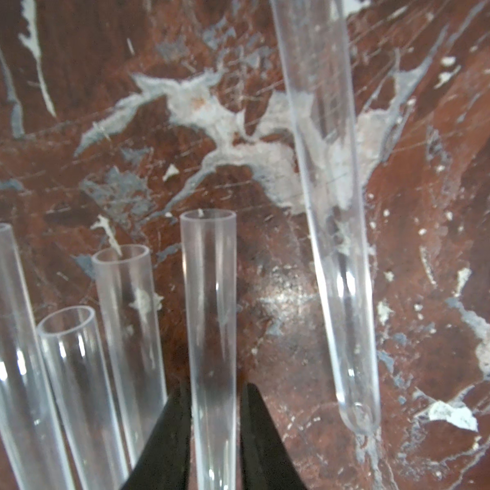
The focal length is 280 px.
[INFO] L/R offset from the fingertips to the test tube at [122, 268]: left 2.8 centimeters
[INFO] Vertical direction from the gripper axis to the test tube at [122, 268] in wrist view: up
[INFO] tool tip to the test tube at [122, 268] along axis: 0.8 centimeters
